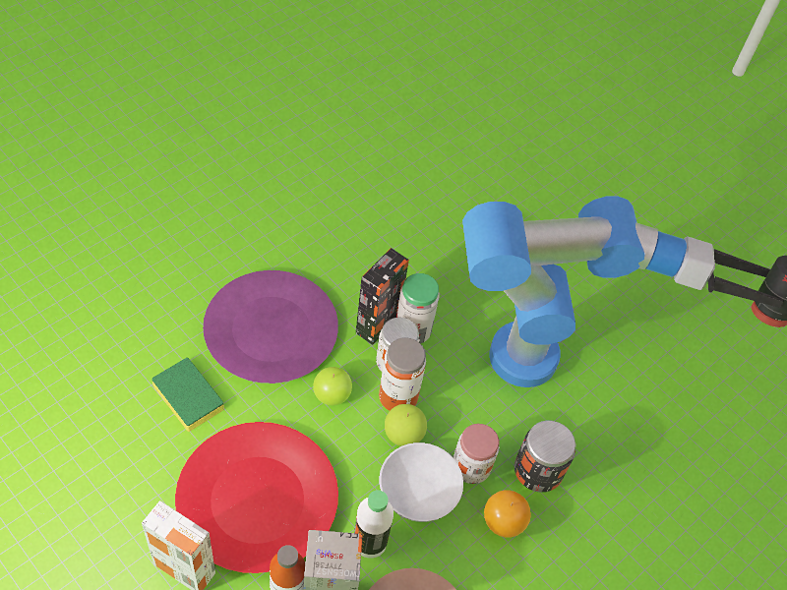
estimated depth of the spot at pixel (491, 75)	2.33 metres.
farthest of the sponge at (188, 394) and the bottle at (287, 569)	The sponge.
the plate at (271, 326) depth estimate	1.90 metres.
